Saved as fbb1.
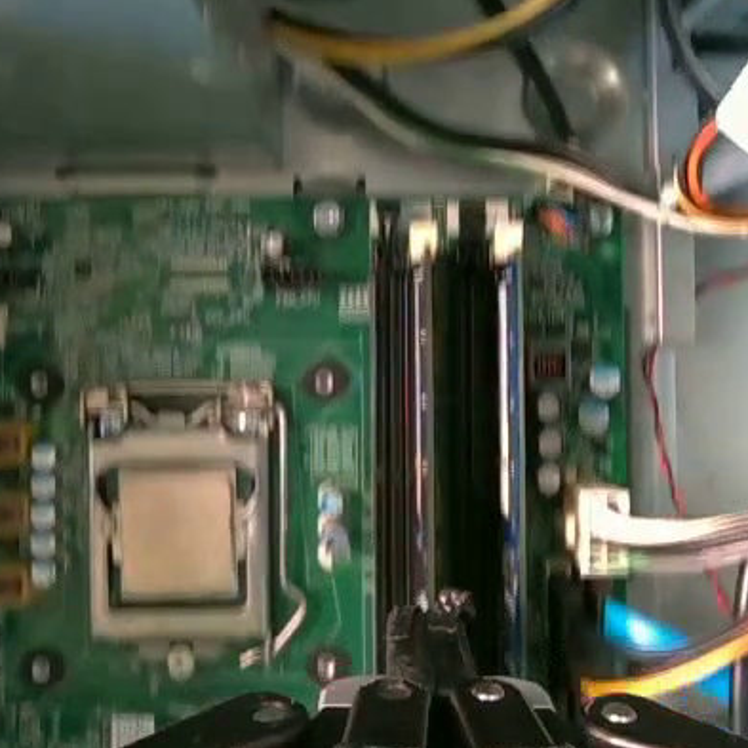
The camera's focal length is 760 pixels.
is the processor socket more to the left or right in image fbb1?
left
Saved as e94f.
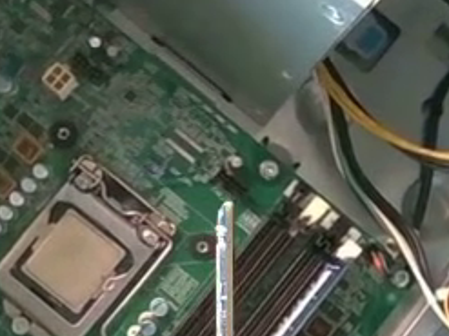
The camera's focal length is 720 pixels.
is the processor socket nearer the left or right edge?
left
